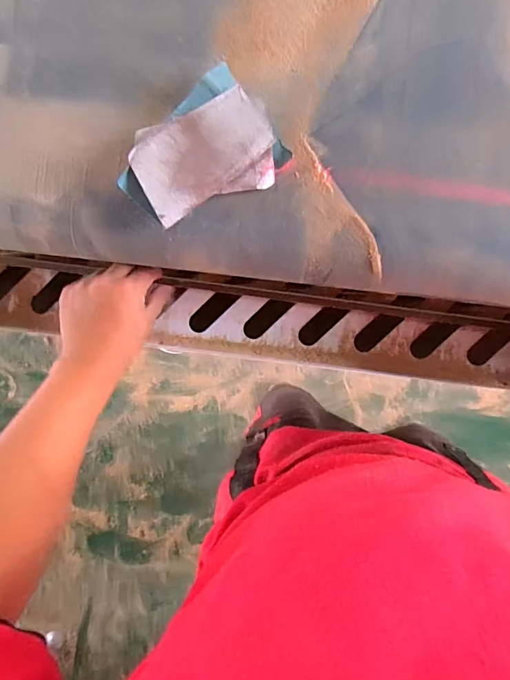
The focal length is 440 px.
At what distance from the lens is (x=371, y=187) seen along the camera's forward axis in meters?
0.372

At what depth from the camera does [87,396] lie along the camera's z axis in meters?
0.402

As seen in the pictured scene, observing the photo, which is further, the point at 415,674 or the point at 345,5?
the point at 345,5

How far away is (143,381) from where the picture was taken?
134.6 cm

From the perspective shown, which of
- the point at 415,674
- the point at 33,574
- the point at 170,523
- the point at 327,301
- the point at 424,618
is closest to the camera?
the point at 415,674

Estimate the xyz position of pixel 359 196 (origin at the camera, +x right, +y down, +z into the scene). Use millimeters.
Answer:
(89, -121, 373)

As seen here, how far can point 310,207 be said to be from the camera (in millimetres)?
375

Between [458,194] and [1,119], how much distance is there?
402 millimetres

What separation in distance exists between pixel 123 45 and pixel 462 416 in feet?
4.282

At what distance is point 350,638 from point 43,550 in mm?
261

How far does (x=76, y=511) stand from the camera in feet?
4.407

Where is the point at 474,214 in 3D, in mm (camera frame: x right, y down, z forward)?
(181, -103, 363)

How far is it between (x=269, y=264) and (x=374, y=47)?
20.1cm

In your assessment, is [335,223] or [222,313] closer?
[335,223]

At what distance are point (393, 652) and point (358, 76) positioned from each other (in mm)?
401

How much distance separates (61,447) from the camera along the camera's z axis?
1.210 ft

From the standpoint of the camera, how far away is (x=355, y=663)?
0.170 meters

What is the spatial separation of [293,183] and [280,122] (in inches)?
2.09

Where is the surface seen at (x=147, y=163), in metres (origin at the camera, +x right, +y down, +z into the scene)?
(-0.088, -0.145, 0.361)

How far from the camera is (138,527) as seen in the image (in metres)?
1.362

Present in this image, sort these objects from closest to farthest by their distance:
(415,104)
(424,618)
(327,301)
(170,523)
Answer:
(424,618) → (415,104) → (327,301) → (170,523)

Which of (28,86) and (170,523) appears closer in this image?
(28,86)

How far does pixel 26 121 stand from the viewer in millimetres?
391
